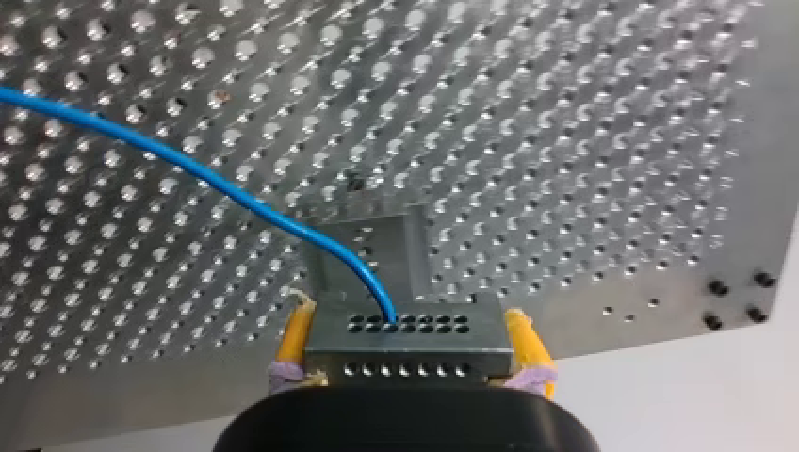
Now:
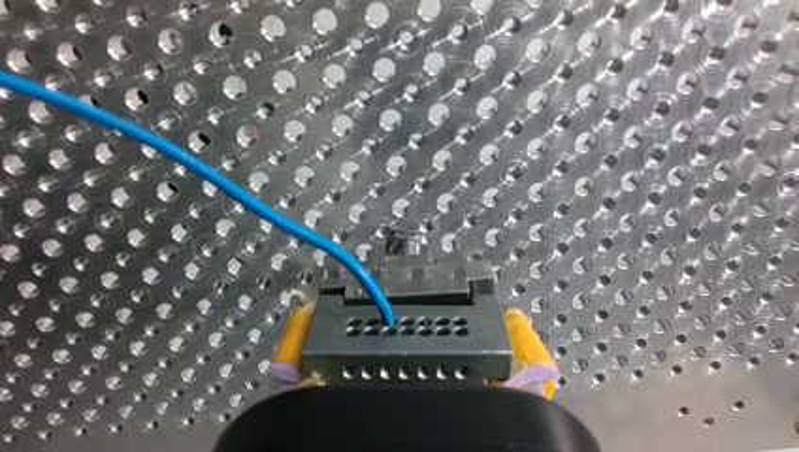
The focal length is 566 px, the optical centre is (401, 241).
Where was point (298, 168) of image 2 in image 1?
[266, 124]
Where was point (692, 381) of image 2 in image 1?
[613, 284]
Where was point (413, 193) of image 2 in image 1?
[366, 140]
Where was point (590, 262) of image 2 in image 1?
[521, 190]
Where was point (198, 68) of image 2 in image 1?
[171, 43]
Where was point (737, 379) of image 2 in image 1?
[650, 280]
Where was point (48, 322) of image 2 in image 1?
[57, 273]
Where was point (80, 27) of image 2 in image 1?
[62, 12]
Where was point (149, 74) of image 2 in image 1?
[128, 50]
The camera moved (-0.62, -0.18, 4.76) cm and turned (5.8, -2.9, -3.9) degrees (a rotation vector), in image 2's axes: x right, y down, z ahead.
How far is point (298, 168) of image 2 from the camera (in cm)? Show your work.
Match in image 1: (266, 124)
Lens distortion: small
Corrected for the turn = (266, 124) rotated by (-5.8, 2.9, 3.9) degrees = (304, 176)
Disparity in y = 176 - 168 = 8 px, too small to triangulate
Depth ≈ 24.4 cm
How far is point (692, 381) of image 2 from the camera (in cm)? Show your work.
Match in image 1: (613, 284)
Lens distortion: small
Corrected for the turn = (613, 284) rotated by (-5.8, 2.9, 3.9) degrees = (644, 360)
Disparity in x = 644 - 692 = -48 px
Pixels from centre = 644 - 401 = 243 px
Depth = (focal length · move right - pixels from centre · move ahead) / disparity = (566 · (-0.62) - 243 · 4.76) / (-48) = (-350.92 - 1156.68) / (-48) = -1507.6 / (-48) = 31.4 cm
